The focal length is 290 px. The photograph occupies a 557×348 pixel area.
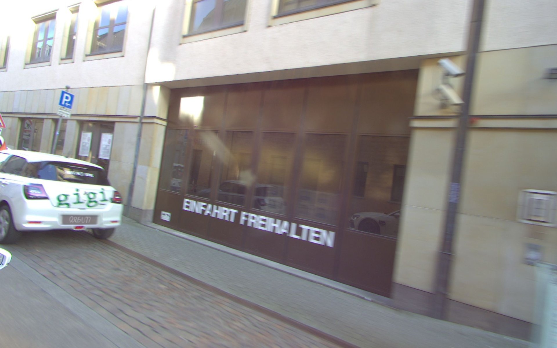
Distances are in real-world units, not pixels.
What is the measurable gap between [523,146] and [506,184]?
21.7 inches

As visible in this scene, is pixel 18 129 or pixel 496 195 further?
pixel 18 129

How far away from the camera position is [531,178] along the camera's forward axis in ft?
13.1

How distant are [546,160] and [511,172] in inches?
15.9

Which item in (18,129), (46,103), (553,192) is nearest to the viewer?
(553,192)

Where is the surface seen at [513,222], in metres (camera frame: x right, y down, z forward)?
(3.32, 0.56, 4.07)

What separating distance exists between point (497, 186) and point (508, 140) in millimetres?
672

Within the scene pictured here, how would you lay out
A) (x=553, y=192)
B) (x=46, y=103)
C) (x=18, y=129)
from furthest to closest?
(x=18, y=129), (x=46, y=103), (x=553, y=192)

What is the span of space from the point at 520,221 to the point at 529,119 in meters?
1.38

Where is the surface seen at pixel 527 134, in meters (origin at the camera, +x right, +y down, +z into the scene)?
(3.51, -0.65, 4.05)

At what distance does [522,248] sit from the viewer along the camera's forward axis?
3994 millimetres

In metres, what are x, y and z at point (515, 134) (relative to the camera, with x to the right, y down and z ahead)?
(3.41, -0.66, 4.14)

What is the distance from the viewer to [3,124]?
1331 cm

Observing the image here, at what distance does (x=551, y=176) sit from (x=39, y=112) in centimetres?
1616

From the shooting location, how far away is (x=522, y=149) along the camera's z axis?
4.08 m

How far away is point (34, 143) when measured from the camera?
46.3ft

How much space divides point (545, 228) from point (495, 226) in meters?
0.54

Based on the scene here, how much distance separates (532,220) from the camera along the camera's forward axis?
13.0 ft

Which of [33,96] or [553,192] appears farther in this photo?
[33,96]

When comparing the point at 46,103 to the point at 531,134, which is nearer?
the point at 531,134

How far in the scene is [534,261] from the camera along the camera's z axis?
3912 millimetres

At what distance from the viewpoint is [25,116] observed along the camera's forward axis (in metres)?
12.6

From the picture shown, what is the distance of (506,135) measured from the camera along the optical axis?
4.18 m
